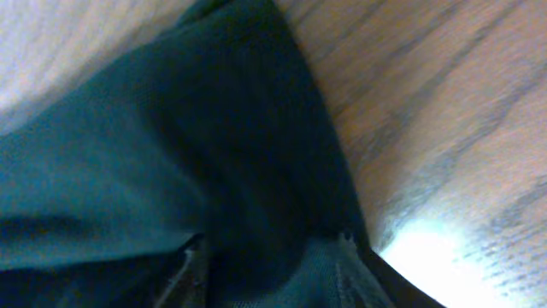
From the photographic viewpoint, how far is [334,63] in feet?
0.276

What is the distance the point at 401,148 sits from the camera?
0.281 feet

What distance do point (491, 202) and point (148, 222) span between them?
0.119 meters

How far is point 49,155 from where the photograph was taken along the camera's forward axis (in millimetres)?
113

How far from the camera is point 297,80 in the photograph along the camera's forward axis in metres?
0.087

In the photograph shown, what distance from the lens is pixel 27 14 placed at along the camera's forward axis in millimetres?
105

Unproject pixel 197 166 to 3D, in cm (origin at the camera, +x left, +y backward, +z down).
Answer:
(2.6, -9.9, 0.5)

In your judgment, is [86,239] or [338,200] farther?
[86,239]

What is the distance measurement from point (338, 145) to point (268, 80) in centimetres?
3.1

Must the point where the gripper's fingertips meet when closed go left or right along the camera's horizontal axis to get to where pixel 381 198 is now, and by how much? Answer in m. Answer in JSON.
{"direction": "right", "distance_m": 0.036}

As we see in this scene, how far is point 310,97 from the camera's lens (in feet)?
0.288

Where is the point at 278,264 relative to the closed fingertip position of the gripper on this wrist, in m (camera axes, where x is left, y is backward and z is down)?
(-0.003, -0.007, 0.006)

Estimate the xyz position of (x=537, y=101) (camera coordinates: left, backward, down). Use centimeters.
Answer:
(-7.2, -7.5, -1.4)

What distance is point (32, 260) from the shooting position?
0.428 ft

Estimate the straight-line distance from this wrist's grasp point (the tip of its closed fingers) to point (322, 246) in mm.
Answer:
19

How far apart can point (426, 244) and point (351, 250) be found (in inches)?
1.18

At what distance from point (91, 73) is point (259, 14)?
0.226ft

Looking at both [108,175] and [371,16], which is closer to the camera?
[371,16]

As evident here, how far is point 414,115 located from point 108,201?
11.7 cm

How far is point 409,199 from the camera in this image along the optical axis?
0.089 metres

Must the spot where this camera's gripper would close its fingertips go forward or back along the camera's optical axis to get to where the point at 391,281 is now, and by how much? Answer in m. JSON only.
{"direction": "back", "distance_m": 0.033}

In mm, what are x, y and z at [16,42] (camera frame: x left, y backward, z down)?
(101, -109, -44)

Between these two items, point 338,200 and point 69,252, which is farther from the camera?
point 69,252

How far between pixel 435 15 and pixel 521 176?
52 mm

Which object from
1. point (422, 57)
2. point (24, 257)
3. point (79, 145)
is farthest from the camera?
point (24, 257)

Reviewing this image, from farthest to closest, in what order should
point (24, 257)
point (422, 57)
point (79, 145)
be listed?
1. point (24, 257)
2. point (79, 145)
3. point (422, 57)

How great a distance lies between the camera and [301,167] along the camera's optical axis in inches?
3.69
